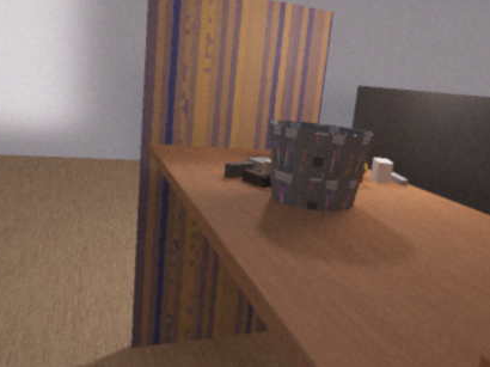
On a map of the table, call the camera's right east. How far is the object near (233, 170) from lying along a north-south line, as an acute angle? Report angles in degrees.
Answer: 42
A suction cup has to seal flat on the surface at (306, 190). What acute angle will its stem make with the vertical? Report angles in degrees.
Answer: 83
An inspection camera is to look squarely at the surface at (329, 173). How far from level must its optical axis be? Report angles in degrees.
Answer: 7
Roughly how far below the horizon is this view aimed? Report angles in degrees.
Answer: 13
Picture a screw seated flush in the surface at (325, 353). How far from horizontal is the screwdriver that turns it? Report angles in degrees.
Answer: 90
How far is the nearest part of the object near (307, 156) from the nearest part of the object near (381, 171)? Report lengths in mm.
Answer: 257
